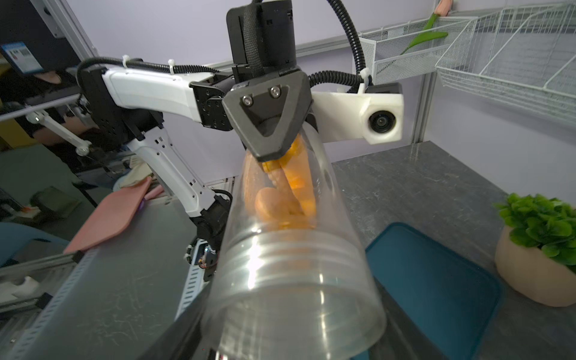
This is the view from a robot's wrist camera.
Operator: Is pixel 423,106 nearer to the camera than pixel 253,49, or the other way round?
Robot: pixel 253,49
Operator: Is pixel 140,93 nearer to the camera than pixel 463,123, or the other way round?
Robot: pixel 140,93
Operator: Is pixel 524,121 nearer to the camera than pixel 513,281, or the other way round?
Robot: pixel 513,281
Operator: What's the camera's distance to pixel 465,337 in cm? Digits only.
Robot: 34
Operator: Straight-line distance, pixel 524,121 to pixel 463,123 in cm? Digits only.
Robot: 16
